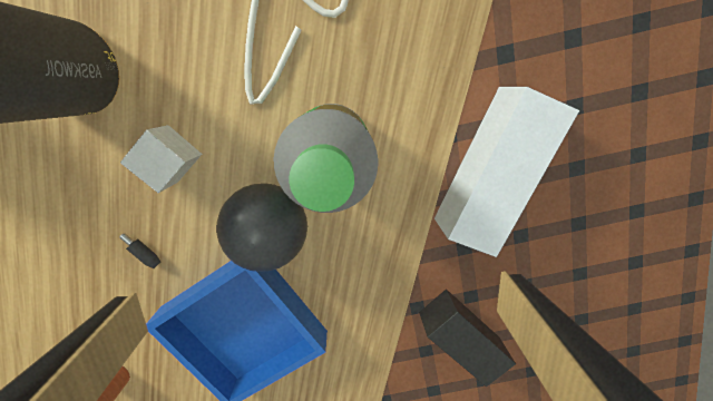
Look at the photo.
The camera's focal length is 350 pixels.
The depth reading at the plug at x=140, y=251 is 29.6 centimeters.
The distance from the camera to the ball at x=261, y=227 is 23.6 centimeters.
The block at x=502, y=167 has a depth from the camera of 25.0 centimeters.
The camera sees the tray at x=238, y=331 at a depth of 33.2 centimeters.
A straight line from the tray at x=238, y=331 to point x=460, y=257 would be 21.7 centimeters long.
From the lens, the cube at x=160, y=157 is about 25.1 centimeters away.
